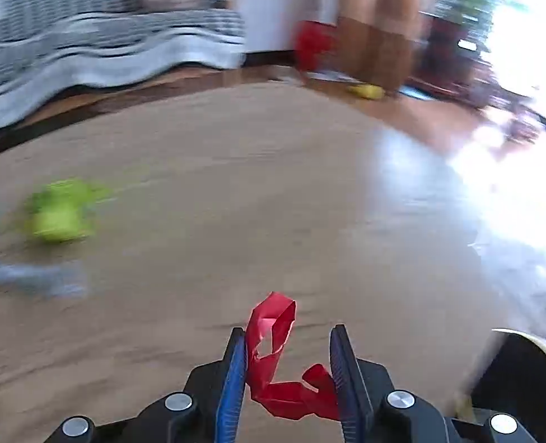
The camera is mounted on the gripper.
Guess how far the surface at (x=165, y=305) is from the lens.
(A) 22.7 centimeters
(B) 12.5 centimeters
(A)

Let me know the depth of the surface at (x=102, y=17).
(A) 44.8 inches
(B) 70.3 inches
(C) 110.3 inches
(A)

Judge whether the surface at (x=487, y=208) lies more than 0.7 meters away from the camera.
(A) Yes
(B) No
(B)

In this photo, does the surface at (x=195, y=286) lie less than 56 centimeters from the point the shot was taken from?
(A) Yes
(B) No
(A)

